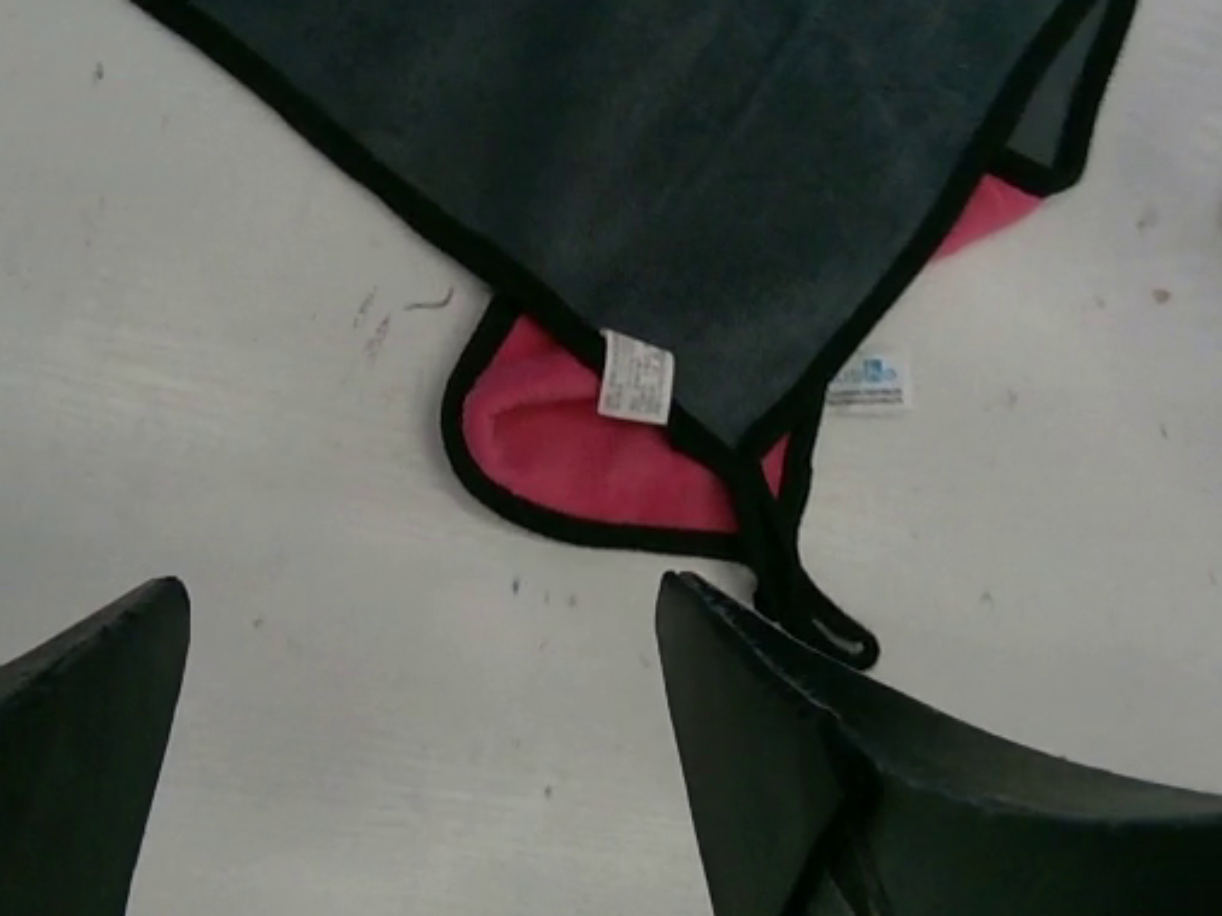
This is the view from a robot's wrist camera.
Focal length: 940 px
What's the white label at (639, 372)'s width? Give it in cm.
Approximately 2.1 centimeters.
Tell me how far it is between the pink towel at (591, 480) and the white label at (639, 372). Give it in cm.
Approximately 3.6 centimeters.
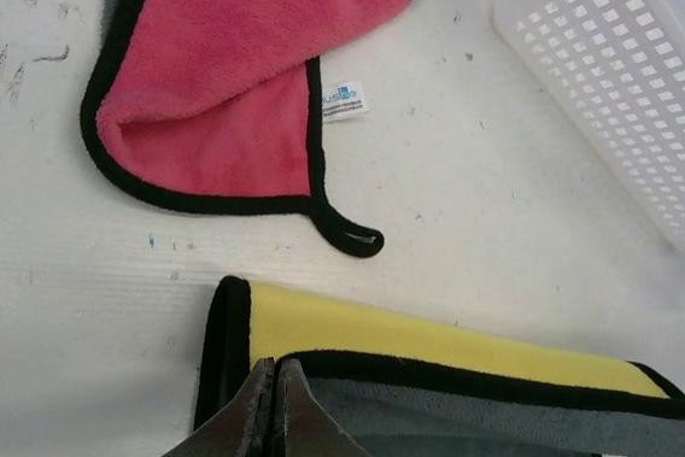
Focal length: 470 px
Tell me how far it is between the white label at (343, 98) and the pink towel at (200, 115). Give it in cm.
Approximately 8.5 centimeters.
